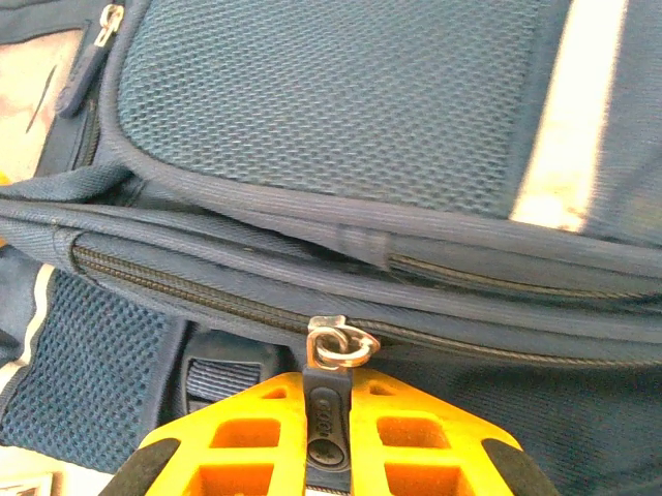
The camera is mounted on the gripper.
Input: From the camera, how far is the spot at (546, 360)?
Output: 0.076 m.
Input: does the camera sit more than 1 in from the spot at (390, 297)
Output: Yes.
